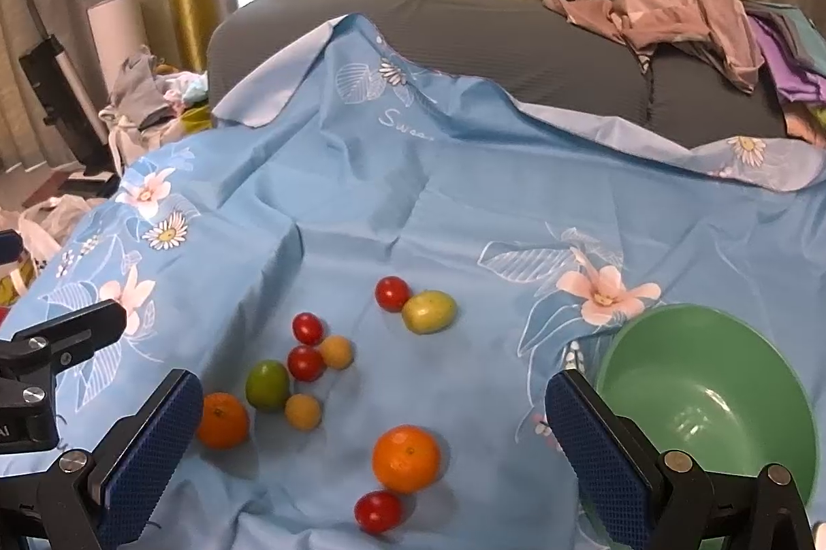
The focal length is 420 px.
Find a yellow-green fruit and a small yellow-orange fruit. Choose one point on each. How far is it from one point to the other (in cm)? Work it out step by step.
Yellow-green fruit: at (430, 311), depth ≈ 33.9 cm
Small yellow-orange fruit: at (336, 350), depth ≈ 32.3 cm
Gap across the image ≈ 8.1 cm
Depth gap = 33.9 − 32.3 = 1.6 cm
Straight-line distance = √(gap across the image² + depth gap²) = √(8.1² + 1.6²) = 8.3 cm
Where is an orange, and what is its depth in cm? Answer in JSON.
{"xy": [222, 420], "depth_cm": 26.2}
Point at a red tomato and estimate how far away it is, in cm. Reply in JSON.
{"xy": [376, 510], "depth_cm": 22.2}
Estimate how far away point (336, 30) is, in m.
0.579
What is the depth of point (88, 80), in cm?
118.2
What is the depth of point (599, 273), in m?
0.369
